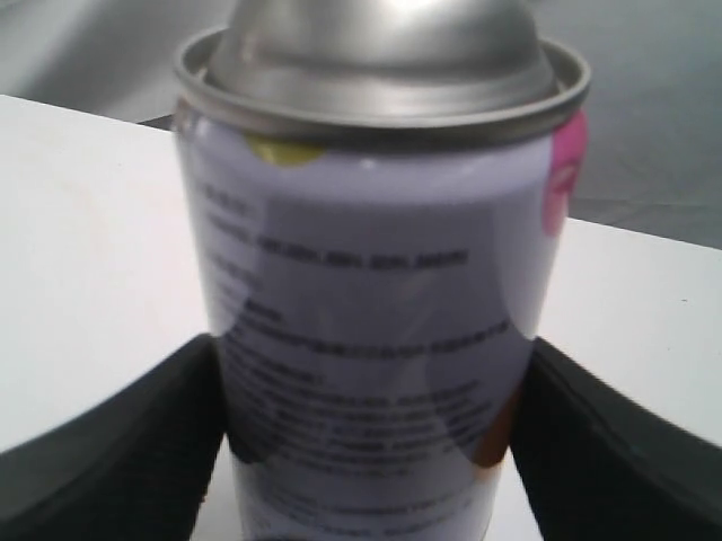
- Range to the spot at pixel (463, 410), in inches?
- about 3 inches
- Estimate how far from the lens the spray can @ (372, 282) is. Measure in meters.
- about 0.07 meters
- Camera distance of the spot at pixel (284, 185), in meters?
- about 0.06 meters
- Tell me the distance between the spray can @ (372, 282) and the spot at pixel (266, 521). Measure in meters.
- about 0.06 meters
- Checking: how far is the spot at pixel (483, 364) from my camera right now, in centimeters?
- about 8 centimeters
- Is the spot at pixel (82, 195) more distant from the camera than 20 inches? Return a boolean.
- false
